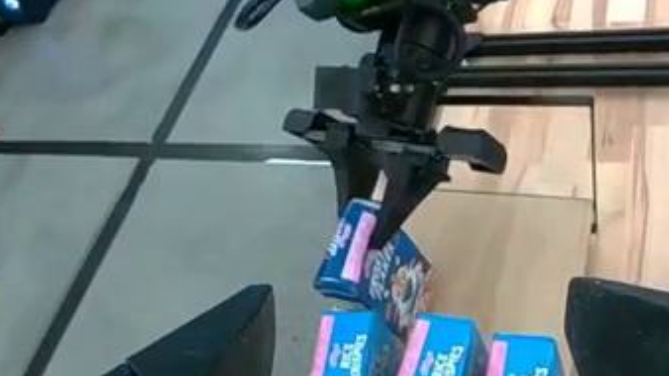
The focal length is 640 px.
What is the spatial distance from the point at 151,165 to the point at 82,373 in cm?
72.7

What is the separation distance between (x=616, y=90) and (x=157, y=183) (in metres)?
1.64

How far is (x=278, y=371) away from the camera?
151.6cm

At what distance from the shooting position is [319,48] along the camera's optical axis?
2.24 metres

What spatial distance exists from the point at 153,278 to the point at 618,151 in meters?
1.45

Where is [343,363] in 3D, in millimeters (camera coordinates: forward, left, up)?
(437, -6, -120)

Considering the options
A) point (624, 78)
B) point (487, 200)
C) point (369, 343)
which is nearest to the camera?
point (369, 343)

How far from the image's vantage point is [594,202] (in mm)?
611

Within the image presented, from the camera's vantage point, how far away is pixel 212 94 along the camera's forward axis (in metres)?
2.29

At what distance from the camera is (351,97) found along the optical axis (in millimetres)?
455

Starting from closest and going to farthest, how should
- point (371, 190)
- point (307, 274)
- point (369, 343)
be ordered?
point (369, 343)
point (371, 190)
point (307, 274)

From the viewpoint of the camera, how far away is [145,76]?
2514mm

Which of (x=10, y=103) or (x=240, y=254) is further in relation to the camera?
(x=10, y=103)

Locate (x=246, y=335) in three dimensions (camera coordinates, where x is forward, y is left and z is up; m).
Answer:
(0.090, 0.012, -0.021)

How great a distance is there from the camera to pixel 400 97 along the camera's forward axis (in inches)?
18.40

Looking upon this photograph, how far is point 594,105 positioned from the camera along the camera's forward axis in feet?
2.35

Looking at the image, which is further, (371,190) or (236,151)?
(236,151)

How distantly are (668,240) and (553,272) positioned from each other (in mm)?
125

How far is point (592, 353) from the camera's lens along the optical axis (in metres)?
0.09

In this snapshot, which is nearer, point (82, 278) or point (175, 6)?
point (82, 278)

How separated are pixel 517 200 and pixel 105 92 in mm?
2225

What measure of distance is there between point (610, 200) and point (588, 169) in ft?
0.15

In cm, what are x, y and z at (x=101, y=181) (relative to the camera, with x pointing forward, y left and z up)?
(218.3, 78.1, 2.3)
